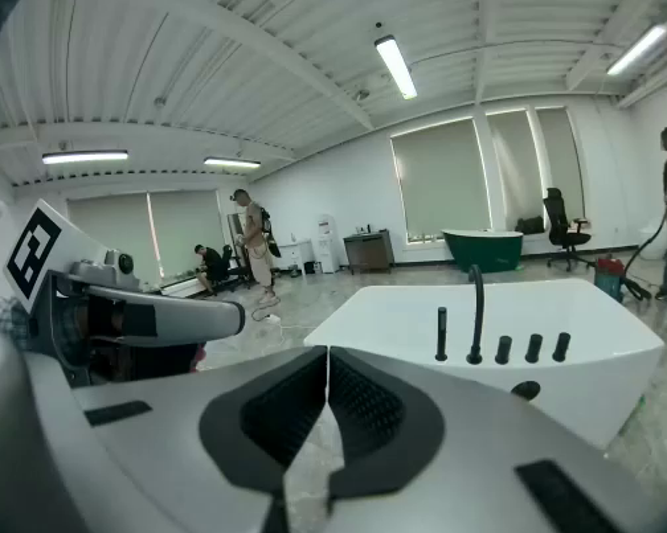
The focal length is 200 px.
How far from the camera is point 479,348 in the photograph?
1.859 ft

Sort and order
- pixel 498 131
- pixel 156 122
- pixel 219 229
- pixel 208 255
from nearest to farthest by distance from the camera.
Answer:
pixel 156 122 → pixel 498 131 → pixel 208 255 → pixel 219 229

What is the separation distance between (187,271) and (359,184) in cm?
439.4

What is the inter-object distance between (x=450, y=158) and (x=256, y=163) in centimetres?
365.7

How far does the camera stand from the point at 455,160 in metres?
2.944

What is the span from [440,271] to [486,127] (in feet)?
8.712

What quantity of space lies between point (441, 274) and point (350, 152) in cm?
295.6

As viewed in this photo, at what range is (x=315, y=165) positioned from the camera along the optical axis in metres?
4.157

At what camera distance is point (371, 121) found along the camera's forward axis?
3.107 m

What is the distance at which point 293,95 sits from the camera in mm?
2083

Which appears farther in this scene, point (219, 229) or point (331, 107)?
point (219, 229)

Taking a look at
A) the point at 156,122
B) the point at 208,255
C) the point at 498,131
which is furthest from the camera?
the point at 208,255

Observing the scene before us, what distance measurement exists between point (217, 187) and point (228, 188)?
33.2 cm

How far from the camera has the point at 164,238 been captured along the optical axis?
3.586 metres

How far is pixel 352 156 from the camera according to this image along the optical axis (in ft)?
12.299

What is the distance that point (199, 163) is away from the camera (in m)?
3.419

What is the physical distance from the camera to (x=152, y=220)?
3.327m

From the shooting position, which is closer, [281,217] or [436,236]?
[436,236]

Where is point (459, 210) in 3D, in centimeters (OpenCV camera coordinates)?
(228.6, -95.9, 317.5)

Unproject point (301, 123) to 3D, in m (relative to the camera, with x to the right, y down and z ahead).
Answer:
(-0.552, -2.449, 2.900)

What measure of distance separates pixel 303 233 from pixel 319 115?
2693 mm

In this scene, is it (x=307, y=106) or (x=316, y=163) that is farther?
(x=316, y=163)

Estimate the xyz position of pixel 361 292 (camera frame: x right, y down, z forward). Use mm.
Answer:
(206, 193, 1442)
